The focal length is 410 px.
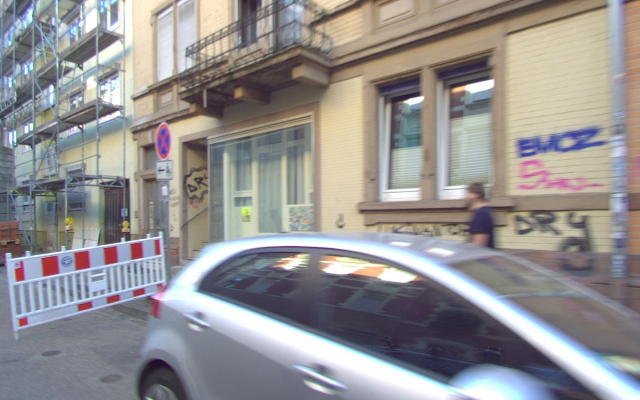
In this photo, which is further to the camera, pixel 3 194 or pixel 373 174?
pixel 3 194

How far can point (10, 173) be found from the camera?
56.2 ft

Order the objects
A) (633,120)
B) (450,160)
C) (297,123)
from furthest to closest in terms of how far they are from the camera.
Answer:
(297,123) → (450,160) → (633,120)

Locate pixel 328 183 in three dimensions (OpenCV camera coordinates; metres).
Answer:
(0.16, -0.28, 7.16)

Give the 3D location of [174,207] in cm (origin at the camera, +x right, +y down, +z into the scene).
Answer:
(-372, 18, 1036)

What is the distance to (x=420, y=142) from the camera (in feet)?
22.7

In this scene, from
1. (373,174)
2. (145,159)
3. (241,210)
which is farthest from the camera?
(145,159)

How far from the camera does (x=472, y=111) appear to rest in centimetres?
604

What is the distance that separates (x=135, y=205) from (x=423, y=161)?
29.0 ft

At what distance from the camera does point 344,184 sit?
6.94 m

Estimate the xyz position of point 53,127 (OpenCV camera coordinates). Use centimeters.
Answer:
(-939, -247, 1425)

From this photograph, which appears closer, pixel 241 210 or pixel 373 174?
pixel 373 174

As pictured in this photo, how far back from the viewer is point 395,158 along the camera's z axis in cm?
683

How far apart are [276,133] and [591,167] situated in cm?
590

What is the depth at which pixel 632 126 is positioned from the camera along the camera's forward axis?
4497mm

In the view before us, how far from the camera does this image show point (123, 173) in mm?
12322

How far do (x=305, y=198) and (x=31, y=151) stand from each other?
1612cm

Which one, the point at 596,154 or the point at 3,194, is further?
the point at 3,194

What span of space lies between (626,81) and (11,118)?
2478 centimetres

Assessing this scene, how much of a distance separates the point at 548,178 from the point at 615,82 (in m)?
1.19

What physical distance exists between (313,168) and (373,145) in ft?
6.91

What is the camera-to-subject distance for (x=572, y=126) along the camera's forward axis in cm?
486

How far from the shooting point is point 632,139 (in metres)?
4.49
